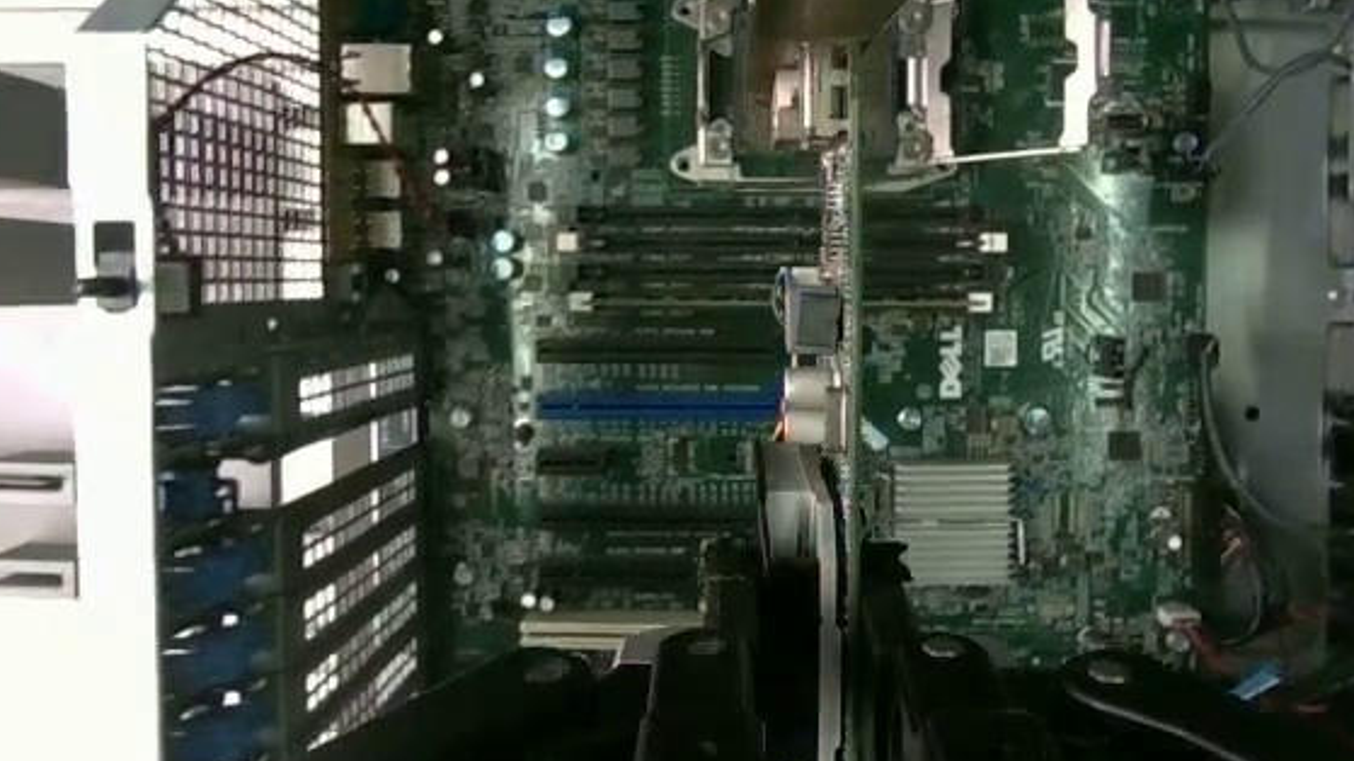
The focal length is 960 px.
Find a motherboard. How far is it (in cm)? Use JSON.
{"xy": [618, 190], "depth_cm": 34.9}
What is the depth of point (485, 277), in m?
0.352
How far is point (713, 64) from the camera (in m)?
0.345
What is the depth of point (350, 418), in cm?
28.9
